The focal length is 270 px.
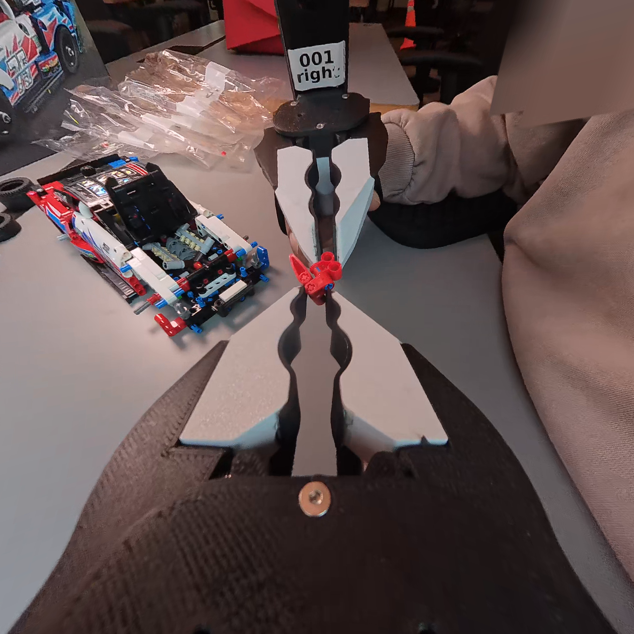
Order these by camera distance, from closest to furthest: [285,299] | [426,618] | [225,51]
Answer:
[426,618], [285,299], [225,51]

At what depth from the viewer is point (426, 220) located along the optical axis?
0.303 m

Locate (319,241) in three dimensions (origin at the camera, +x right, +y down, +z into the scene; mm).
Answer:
(2, -43, 153)

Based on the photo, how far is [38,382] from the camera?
0.205m

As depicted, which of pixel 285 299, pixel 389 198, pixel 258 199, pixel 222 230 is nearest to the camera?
pixel 285 299

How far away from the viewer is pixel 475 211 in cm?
31.3

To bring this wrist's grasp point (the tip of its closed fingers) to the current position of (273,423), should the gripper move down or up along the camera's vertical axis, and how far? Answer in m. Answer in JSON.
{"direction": "down", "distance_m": 0.042}

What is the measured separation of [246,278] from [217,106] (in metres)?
0.366

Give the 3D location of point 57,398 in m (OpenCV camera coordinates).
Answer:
(-0.193, 0.061, 0.198)

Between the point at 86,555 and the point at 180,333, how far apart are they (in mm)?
206

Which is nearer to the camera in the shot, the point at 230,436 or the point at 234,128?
the point at 230,436

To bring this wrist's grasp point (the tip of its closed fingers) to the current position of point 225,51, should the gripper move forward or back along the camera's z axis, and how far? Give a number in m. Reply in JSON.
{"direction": "forward", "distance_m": 0.647}

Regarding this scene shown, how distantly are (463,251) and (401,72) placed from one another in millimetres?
645

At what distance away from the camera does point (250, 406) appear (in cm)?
7.2

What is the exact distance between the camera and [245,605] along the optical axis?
38mm

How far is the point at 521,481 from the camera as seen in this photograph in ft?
0.186

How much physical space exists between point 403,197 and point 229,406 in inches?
12.25

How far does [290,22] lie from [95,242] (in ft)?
0.763

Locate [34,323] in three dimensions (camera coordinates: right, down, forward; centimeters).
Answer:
(-25.3, 0.6, 23.8)

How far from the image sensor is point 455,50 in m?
3.114

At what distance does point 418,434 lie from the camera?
66 millimetres

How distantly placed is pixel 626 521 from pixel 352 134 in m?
0.277

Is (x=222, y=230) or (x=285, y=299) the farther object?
(x=222, y=230)

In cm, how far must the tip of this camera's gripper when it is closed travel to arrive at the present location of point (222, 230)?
15.6

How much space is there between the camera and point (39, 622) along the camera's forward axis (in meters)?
0.040

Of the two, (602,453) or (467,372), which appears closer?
(602,453)

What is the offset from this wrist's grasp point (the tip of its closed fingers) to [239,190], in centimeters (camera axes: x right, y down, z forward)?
(-11.0, -16.7, 22.7)
